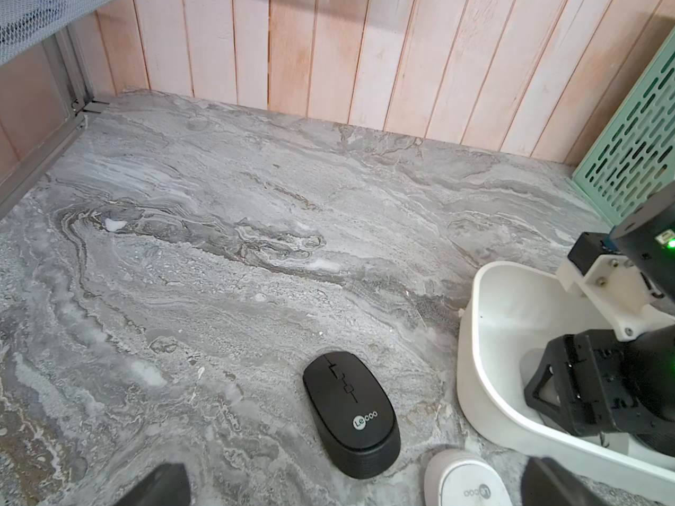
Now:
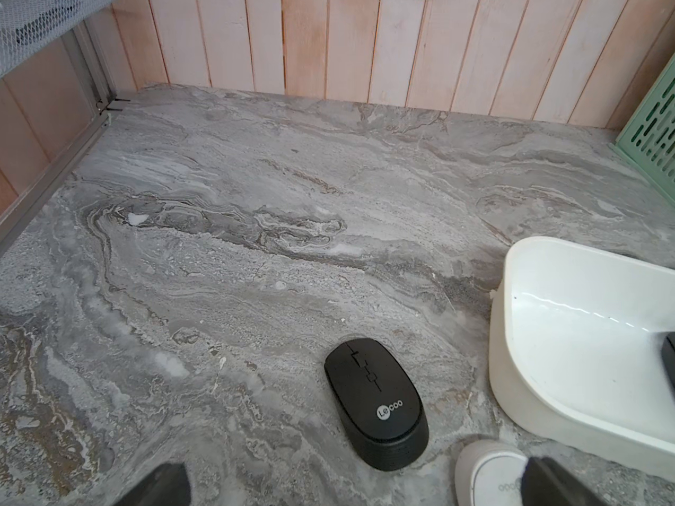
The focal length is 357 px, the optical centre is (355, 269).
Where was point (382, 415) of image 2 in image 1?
[358, 425]
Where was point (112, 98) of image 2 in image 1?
[89, 99]
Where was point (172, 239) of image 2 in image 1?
[151, 247]
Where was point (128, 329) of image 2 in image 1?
[103, 336]
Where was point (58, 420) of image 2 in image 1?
[27, 429]
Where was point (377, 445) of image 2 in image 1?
[353, 454]
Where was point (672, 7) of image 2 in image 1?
[621, 63]
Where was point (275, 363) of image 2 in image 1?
[254, 373]
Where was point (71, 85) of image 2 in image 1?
[47, 84]
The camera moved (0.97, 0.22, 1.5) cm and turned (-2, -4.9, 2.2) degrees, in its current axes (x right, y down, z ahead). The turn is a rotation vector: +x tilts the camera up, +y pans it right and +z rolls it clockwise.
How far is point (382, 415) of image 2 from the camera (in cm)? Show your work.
In image 1: (358, 425)
Lens distortion: small, but non-square pixels can throw off triangulation
Estimated depth ≈ 24.2 cm
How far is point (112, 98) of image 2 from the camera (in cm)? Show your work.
In image 1: (89, 99)
Lens distortion: small, but non-square pixels can throw off triangulation
Estimated depth ≈ 54.9 cm
